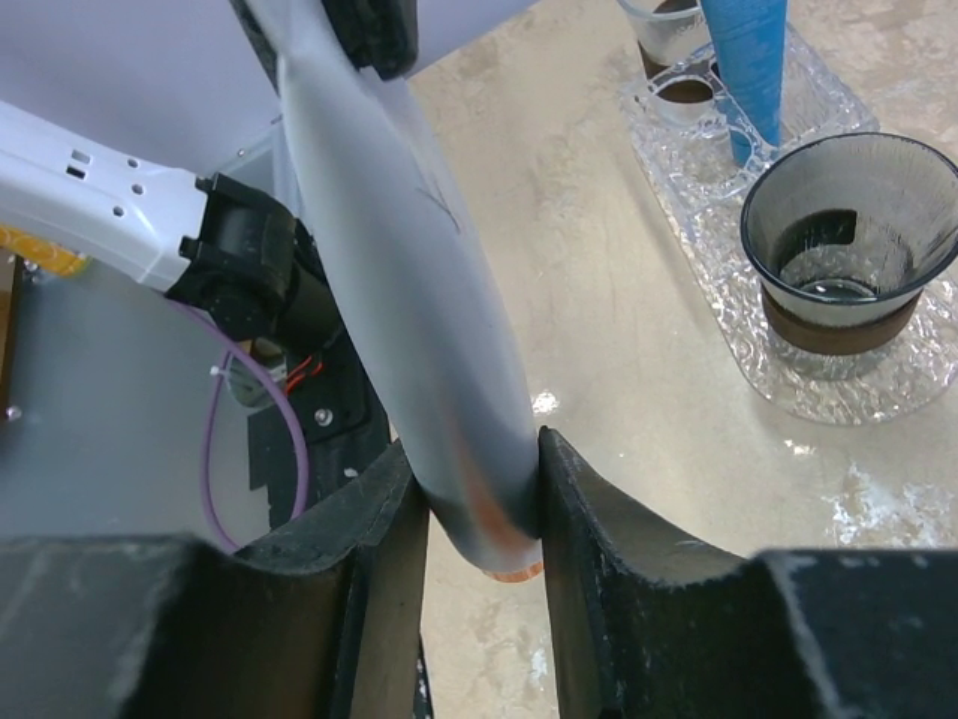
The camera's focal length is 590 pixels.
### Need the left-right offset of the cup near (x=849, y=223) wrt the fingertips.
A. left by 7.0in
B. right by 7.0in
B

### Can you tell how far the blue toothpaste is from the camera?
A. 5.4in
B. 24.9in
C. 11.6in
C

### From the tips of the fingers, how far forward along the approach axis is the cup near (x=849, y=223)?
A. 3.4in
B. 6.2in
B

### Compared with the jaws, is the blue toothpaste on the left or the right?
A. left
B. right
B

